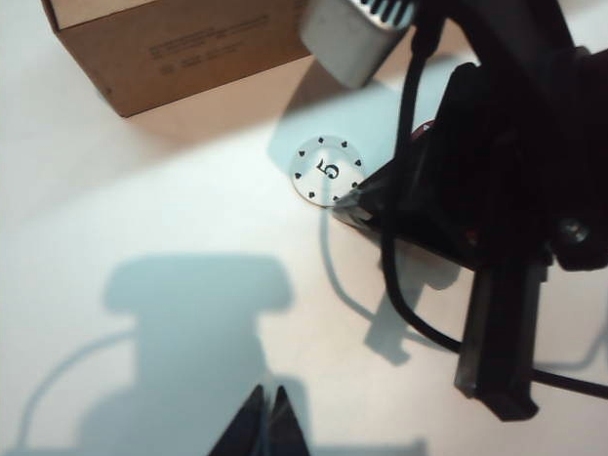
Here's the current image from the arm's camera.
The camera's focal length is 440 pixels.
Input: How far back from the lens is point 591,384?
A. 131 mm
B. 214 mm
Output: B
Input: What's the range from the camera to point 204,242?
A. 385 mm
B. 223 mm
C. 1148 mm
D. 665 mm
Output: B
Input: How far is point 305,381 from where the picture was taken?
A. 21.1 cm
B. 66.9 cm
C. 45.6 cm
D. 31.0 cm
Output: A
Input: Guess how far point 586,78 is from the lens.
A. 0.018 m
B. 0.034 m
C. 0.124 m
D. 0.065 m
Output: C
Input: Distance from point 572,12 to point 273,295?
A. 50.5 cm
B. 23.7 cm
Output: B
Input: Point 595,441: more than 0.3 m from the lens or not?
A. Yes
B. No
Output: B
